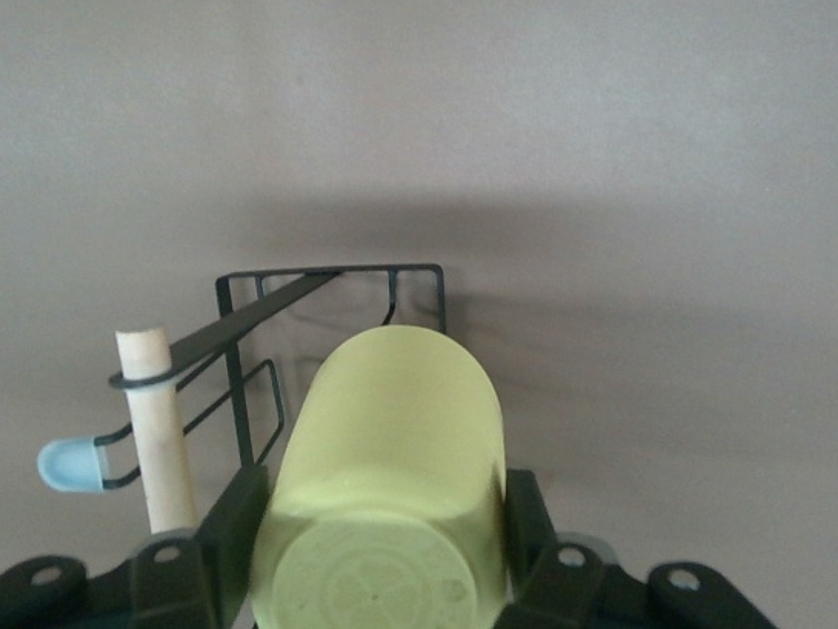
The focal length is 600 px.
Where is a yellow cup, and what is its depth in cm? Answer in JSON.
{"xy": [380, 546], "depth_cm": 12.2}
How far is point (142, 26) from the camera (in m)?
0.329
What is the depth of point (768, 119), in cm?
28.7
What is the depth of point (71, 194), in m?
0.356
